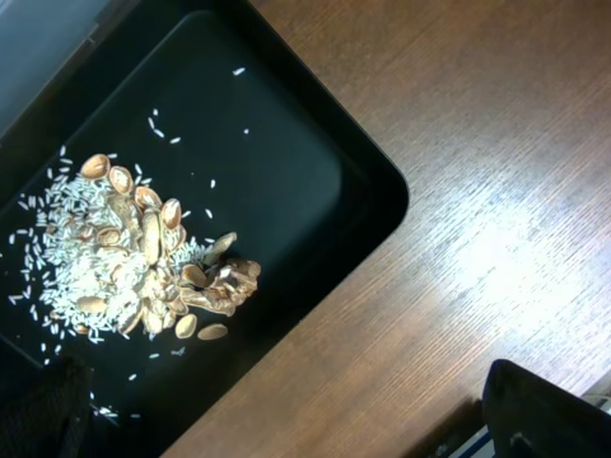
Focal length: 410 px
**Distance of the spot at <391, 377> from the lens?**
~31.7 cm.

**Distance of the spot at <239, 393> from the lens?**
~30.1 cm.

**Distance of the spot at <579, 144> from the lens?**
~30.3 cm.

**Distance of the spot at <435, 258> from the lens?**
~30.3 cm.

